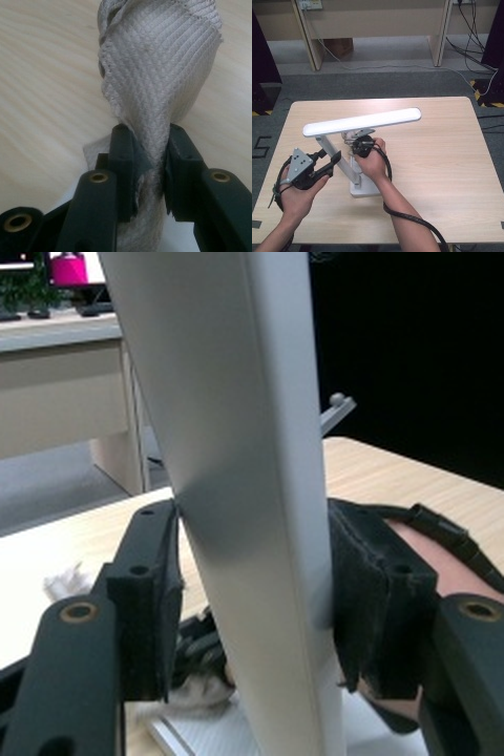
[INFO] depth of the point at x=124, y=477 (m): 1.99
[INFO] distance camera to the point at x=410, y=580 (m): 0.07
[INFO] the point at x=443, y=553 depth (from camera) (m): 0.21
[INFO] the point at x=338, y=314 camera distance (m): 1.43
[INFO] closest between the point at x=384, y=282 and the point at x=104, y=497: point at x=384, y=282
